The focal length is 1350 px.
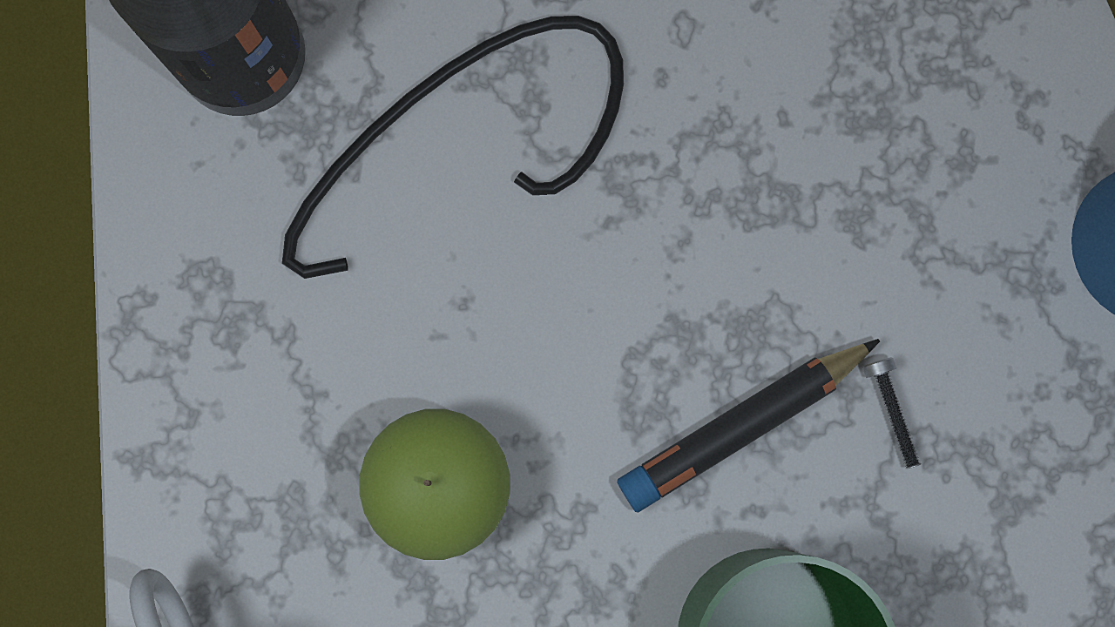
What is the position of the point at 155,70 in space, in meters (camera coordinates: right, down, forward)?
(-0.201, -0.121, 0.675)

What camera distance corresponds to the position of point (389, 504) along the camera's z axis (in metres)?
0.588

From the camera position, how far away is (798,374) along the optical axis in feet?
2.096

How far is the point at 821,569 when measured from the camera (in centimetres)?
61.1

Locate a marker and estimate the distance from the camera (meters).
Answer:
[739,427], 0.633 meters

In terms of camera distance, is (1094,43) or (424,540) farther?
(1094,43)

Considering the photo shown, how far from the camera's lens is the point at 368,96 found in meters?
0.674

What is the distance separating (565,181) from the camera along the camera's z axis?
2.170 feet

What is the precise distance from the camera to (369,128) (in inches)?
26.18

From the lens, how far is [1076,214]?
0.666 metres

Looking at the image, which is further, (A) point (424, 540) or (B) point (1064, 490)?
(B) point (1064, 490)

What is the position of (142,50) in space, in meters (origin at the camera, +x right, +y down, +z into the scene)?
(-0.208, -0.132, 0.677)

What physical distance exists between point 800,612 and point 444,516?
0.179 meters

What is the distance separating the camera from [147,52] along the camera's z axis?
0.677 meters

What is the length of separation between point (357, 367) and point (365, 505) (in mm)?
81

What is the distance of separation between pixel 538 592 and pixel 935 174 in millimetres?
282

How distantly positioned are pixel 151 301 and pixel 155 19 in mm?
160

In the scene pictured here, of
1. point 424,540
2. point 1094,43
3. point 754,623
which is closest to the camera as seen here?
point 424,540
